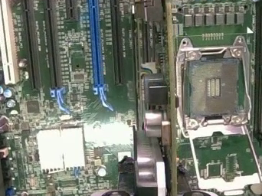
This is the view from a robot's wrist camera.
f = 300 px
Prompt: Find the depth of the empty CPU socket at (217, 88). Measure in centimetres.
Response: 30.5 cm

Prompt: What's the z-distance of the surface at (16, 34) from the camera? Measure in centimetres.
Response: 28.1 cm

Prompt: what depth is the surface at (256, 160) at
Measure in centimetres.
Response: 28.4 cm

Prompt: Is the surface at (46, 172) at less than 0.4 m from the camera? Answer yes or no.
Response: yes

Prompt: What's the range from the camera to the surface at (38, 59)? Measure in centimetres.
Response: 28.7 cm

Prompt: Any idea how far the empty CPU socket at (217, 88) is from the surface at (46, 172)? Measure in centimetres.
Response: 19.2 cm

